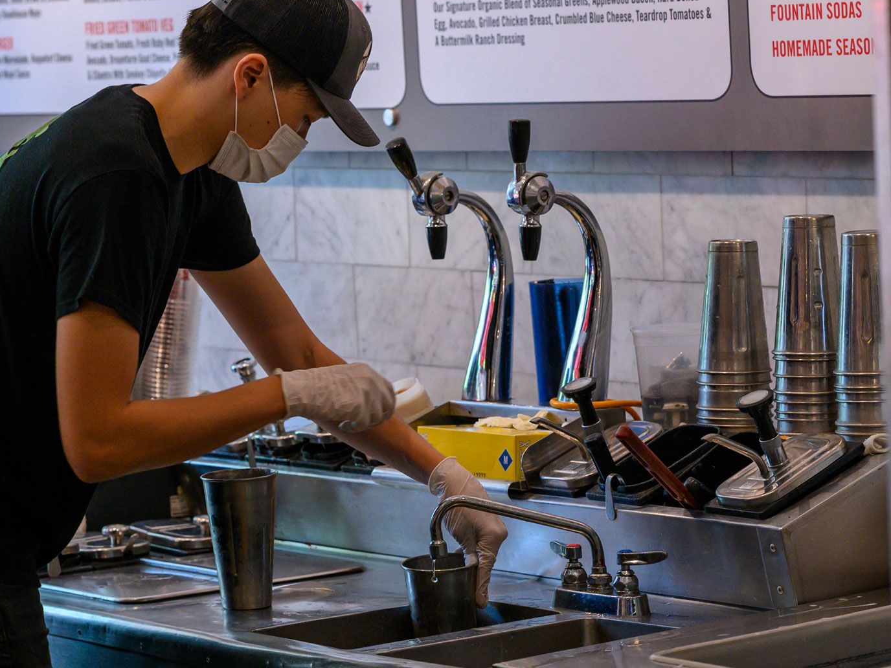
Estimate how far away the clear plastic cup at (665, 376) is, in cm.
386.6
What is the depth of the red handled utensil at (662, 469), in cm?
324.3
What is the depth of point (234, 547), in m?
3.363
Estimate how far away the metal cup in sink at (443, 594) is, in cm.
323.0
